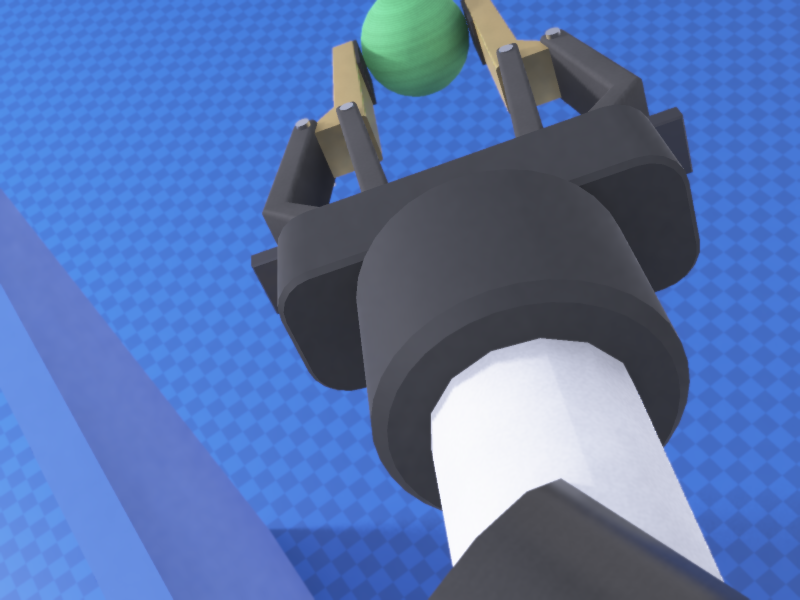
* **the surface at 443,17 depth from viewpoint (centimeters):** 34.3
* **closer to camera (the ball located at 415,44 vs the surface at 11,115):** ball located at 415,44
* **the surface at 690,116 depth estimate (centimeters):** 169.9
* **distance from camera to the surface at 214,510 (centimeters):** 74.1
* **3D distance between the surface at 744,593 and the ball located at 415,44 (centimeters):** 109.0
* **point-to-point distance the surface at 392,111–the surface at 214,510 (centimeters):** 122.5
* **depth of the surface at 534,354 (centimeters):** 18.1
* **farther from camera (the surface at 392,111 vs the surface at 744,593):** surface at 392,111
